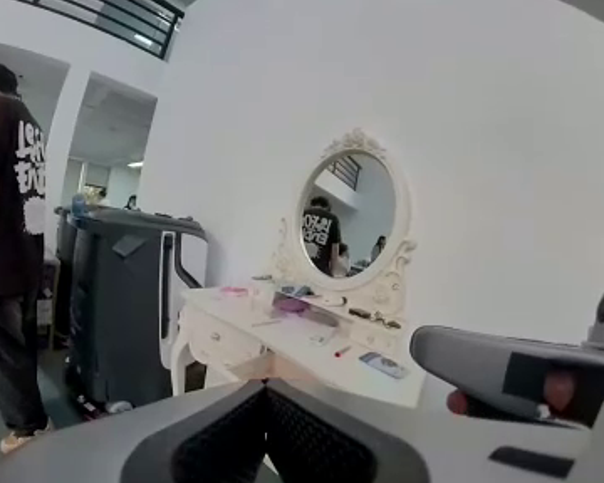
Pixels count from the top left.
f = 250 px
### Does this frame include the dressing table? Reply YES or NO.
YES

